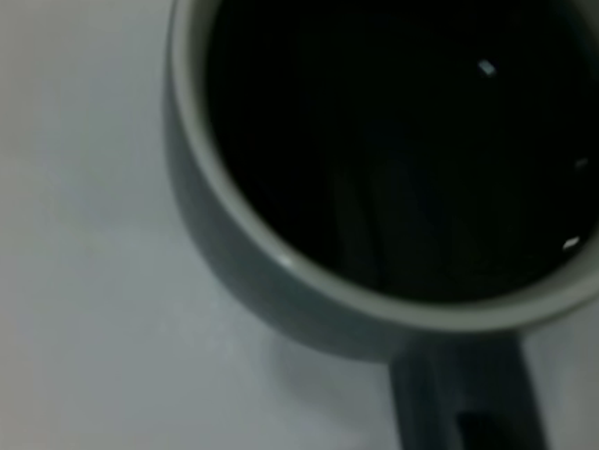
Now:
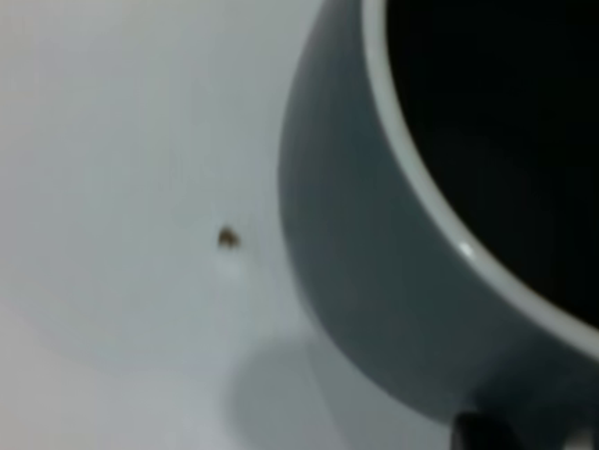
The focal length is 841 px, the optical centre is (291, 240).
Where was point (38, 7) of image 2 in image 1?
out of view
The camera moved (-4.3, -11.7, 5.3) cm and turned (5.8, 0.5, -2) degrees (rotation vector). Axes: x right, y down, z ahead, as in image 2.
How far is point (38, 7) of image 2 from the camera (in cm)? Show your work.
In image 1: out of view, so can't triangulate
Depth ~ 21.3 cm
